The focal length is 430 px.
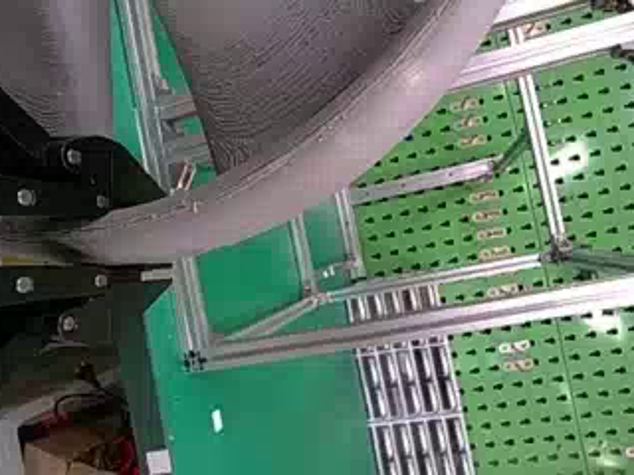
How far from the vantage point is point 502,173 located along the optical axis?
1.043 m

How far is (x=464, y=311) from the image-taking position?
1.093 ft

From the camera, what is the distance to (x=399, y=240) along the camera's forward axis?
45.78 inches

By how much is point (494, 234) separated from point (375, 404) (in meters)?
0.530

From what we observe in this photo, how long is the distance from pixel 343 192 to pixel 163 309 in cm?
83.5

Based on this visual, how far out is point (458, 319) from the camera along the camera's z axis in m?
0.333

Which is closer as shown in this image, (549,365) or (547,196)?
(547,196)

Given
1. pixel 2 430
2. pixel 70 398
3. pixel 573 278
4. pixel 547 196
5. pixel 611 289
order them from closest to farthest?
pixel 611 289 < pixel 547 196 < pixel 2 430 < pixel 70 398 < pixel 573 278

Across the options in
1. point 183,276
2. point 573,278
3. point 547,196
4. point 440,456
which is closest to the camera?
point 183,276

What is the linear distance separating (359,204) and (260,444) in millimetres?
777

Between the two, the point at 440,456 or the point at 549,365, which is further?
the point at 549,365

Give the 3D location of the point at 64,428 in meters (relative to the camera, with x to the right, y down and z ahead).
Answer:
(-0.504, 0.383, 0.879)

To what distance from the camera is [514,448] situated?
3.541 ft

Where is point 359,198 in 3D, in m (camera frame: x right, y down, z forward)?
(0.117, -0.105, 1.162)

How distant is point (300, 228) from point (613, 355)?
871 mm

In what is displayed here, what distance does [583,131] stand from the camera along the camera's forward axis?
40.93 inches

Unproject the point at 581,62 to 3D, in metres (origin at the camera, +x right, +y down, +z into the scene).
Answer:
(0.671, -0.446, 1.038)

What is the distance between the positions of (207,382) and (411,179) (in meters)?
0.841

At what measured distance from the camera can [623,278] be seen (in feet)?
0.988

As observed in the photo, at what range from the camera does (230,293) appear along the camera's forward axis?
20.30 inches

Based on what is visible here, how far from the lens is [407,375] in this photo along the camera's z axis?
3.285 ft

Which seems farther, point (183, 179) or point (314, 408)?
point (314, 408)

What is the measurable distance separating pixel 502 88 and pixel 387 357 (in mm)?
755
